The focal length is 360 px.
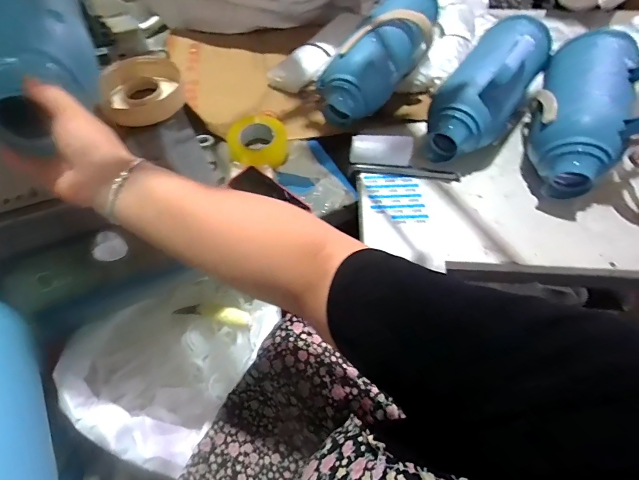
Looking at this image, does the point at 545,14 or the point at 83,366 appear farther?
the point at 545,14

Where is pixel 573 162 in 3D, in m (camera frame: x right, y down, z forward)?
(0.432, -0.134, 0.661)

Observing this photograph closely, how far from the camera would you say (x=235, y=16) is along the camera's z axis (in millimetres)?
1119

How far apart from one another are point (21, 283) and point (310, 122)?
0.652 meters

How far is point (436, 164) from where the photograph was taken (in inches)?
29.76

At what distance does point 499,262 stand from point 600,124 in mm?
313

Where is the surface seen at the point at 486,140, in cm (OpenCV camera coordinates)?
(31.8, -19.1, 72.6)

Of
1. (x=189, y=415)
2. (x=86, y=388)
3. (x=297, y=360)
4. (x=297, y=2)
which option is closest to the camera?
(x=297, y=360)

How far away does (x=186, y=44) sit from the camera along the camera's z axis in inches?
41.06

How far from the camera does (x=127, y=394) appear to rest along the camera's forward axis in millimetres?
636

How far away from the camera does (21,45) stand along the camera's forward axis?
34.3cm

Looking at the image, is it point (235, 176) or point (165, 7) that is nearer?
point (235, 176)

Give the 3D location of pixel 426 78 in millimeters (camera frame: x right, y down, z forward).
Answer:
(252, -386, 888)

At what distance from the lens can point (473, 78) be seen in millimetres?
724

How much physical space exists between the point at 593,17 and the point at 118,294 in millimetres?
1421

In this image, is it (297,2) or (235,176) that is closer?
(235,176)

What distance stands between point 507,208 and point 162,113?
0.666 metres

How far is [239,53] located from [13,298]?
2.705 feet

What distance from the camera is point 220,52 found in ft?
3.247

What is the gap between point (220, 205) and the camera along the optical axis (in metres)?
0.320

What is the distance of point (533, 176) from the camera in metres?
0.728

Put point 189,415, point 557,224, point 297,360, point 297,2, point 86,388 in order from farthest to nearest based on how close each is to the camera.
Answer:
point 297,2 → point 557,224 → point 189,415 → point 86,388 → point 297,360

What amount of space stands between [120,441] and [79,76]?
0.507 m
